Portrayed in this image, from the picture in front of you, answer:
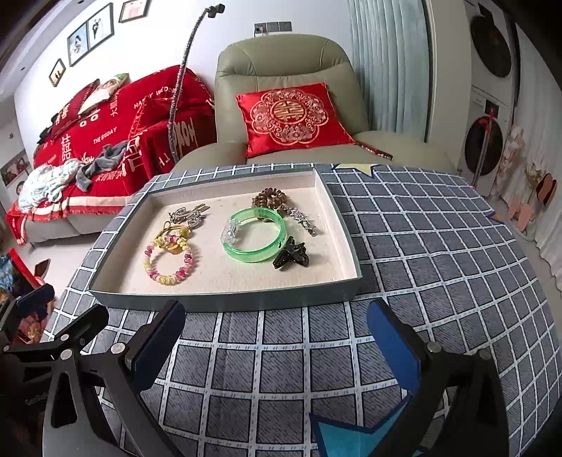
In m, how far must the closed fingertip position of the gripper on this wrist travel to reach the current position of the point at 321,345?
0.070

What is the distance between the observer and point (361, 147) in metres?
0.678

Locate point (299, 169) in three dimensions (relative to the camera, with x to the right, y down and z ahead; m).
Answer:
(0.037, -0.109, 0.321)

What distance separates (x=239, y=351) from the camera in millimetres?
163

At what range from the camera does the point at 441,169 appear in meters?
0.505

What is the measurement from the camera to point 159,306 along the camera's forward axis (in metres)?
0.185

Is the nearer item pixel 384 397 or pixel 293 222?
pixel 384 397

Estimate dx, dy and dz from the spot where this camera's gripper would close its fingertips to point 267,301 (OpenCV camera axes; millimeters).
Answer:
(-8, 15, 48)

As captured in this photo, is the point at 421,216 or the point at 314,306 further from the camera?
the point at 421,216

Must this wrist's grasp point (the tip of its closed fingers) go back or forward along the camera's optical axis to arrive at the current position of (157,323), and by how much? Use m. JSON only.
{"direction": "back", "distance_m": 0.048}

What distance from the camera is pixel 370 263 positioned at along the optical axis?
218 mm

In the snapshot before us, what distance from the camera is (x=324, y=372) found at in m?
0.143

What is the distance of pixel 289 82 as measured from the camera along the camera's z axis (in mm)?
853

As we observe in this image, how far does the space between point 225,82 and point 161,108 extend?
0.349 m

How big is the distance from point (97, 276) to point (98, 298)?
1.13 inches

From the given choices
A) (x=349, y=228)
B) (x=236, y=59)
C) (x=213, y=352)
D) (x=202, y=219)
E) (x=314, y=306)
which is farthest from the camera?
(x=236, y=59)

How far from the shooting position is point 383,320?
86mm

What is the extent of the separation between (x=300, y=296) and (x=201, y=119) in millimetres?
1288

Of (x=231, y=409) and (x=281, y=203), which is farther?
(x=281, y=203)

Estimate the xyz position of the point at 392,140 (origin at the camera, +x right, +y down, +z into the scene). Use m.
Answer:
(0.465, -0.395, 0.698)

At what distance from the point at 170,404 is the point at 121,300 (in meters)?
0.117

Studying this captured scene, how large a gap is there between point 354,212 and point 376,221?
1.33 inches

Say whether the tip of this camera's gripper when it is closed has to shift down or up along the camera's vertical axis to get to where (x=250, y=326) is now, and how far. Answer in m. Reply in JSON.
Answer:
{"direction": "down", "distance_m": 0.040}

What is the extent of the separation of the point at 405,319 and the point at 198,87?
1.597 m

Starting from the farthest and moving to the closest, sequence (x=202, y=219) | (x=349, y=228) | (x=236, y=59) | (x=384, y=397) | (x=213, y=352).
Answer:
(x=236, y=59) → (x=202, y=219) → (x=349, y=228) → (x=213, y=352) → (x=384, y=397)

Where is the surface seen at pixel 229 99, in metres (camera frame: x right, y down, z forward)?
(-0.222, -0.687, 0.881)

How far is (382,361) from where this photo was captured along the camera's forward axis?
141 millimetres
